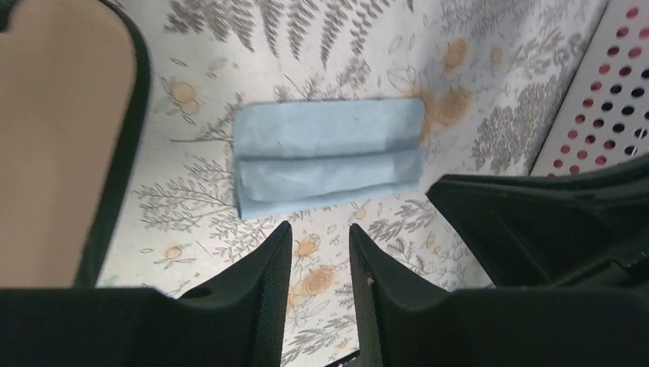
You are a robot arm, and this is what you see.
How far to the side of the end effector does the white perforated basket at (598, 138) lie?
24.5 centimeters to the right

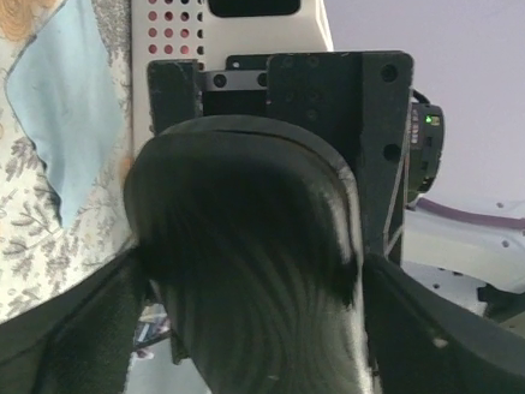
How far to the side of the end effector does the light blue cloth at (59, 87) lie?
14.2 centimeters to the left

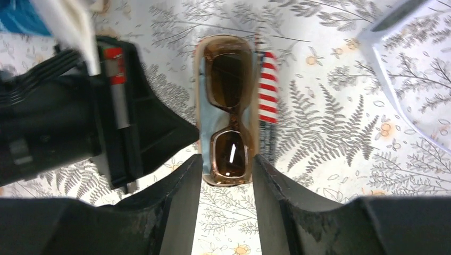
How far to the side of the end effector does the light blue cloth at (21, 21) lie?
21.9 centimeters to the left

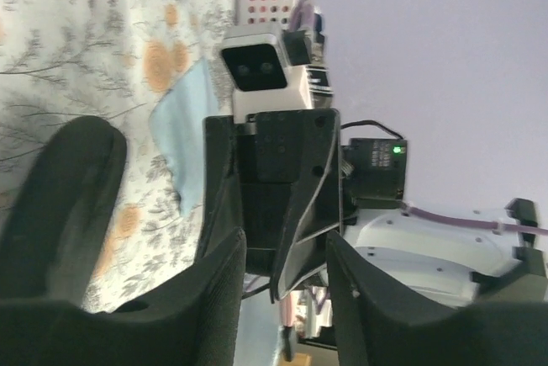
How far to the side of the end effector does the blue cloth at (189, 103) lie?
11.0 centimeters to the left

